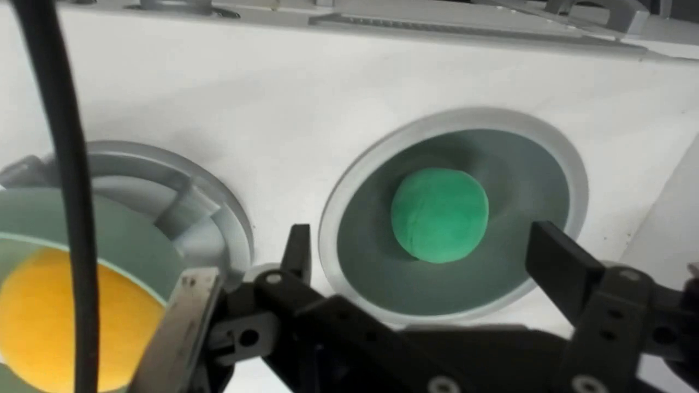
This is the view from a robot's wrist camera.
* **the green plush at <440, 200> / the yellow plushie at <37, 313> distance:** 20.8 cm
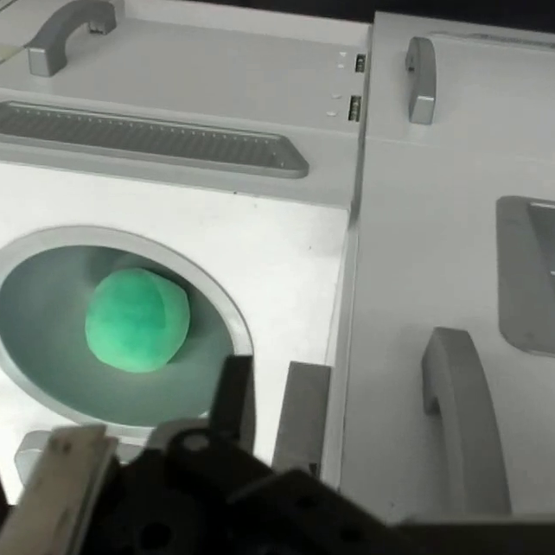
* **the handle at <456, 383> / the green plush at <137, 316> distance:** 24.2 cm
